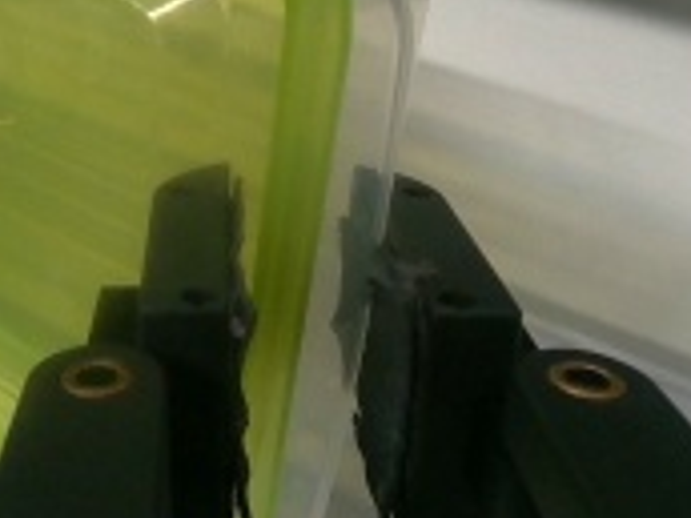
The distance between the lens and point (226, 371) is 0.075 meters.
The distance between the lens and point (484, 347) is 0.079 meters.
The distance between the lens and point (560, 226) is 0.196 meters.
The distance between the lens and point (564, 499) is 0.064 meters.
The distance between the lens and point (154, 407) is 0.065 meters.
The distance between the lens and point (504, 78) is 0.214 meters.
